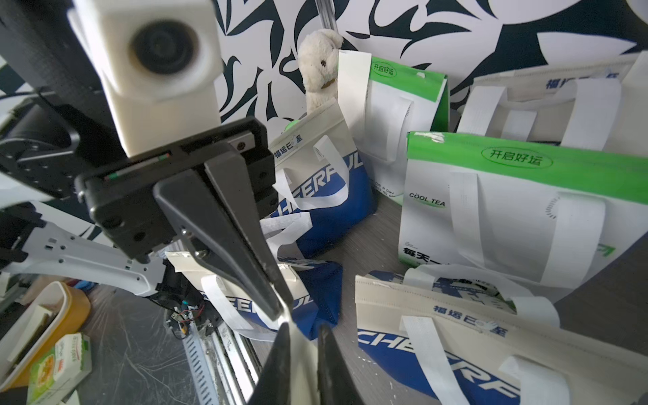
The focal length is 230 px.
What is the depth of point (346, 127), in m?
0.36
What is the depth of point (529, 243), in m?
0.23
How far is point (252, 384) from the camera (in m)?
0.44
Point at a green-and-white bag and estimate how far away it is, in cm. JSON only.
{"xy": [392, 97], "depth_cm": 35.6}
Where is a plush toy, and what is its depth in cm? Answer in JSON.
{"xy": [320, 45], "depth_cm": 54.9}
